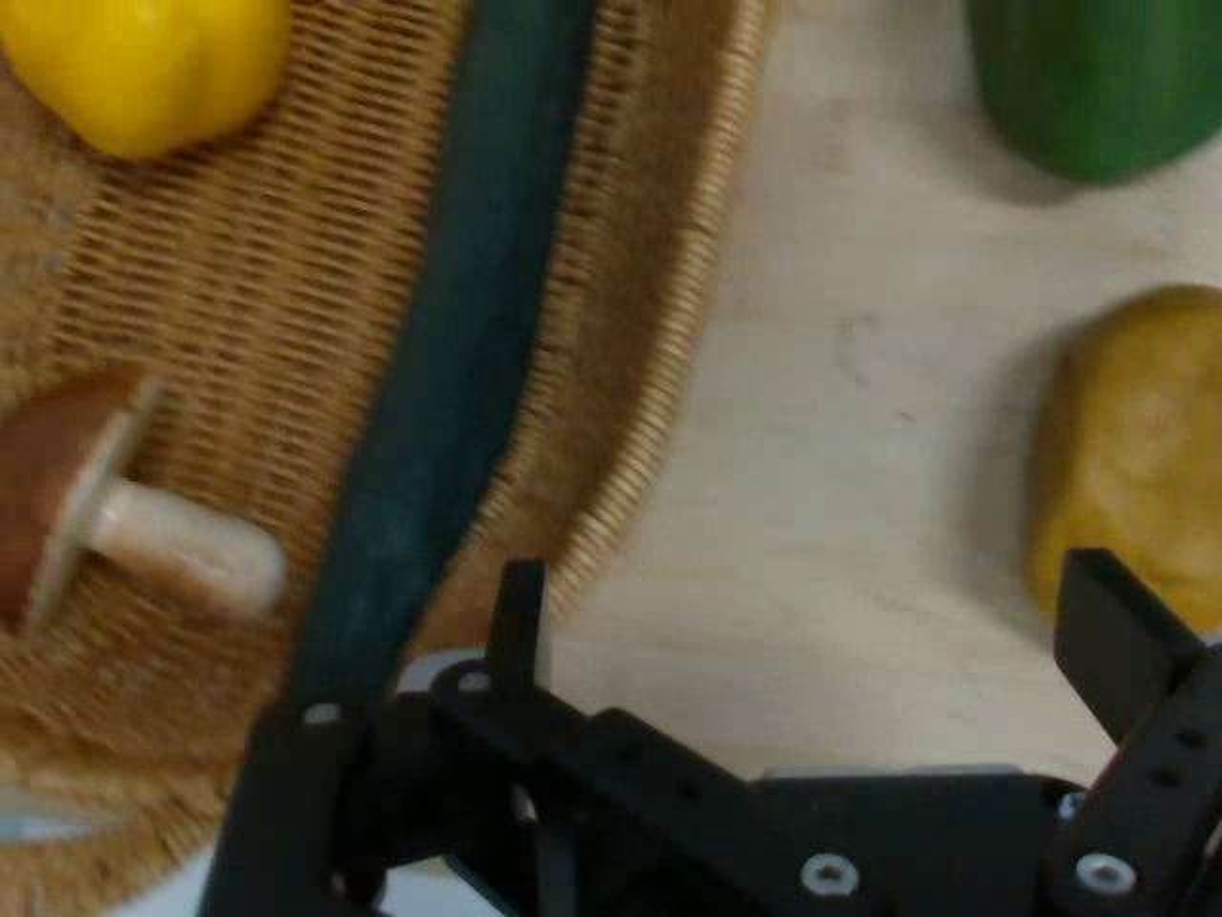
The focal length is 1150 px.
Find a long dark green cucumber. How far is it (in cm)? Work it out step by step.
Location: (443, 411)
Edges: (400, 338), (525, 372)
Size in the image = √((525 − 400)² + (372 − 338)²) = 130 px
Actual size ≈ 3.8 cm
Distance from the camera = focal length × actual size ÷ size in the image = 1150 × 3.8 ÷ 130 = 33.6 cm
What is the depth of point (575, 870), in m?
0.116
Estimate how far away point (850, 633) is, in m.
0.312
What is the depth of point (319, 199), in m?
0.366
